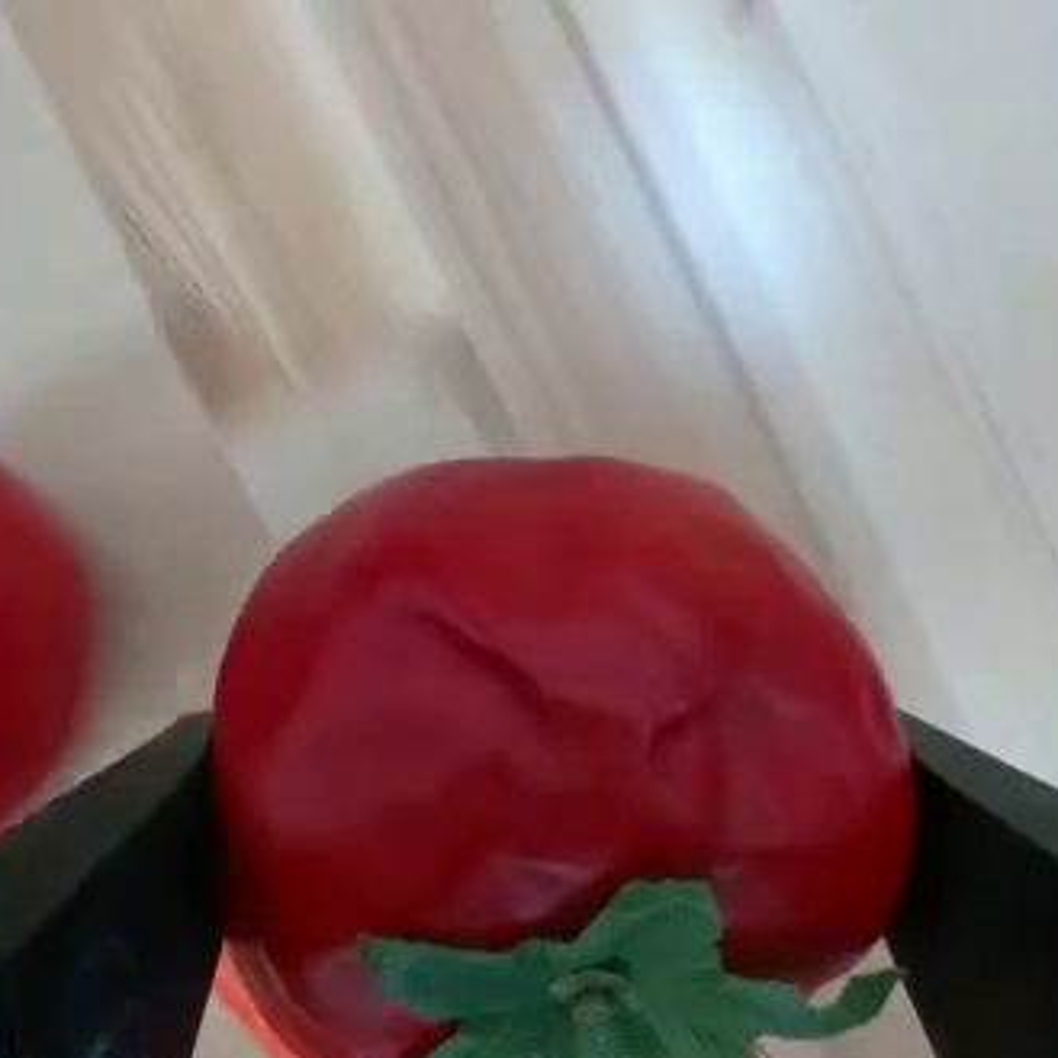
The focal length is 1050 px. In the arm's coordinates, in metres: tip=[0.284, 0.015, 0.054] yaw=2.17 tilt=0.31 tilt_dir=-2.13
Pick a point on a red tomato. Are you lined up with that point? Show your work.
Red tomato: pixel (567, 757)
Where the gripper would land: (551, 764)
Offset right in the image ≈ 0.002 m
Offset up in the image ≈ 0.008 m
Image right, in the arm's axes = (cos(yaw), sin(yaw)) = (cos(2.17), sin(2.17)) = (-0.564, 0.826)
Image up, in the arm's axes = (-sin(yaw), cos(yaw)) = (-0.826, -0.564)
Move = offset right · image right + offset up · image up = 0.002 · (-0.564, 0.826) + 0.008 · (-0.826, -0.564) = (-0.008, -0.003) m
New position = tip + move = (0.284, 0.015) + (-0.008, -0.003) = (0.276, 0.012) m
Distance to move = √((-0.008)² + (-0.003)²) = 0.009 m
Lined up (within 0.02 m)? 0.009 < 0.02, so yes
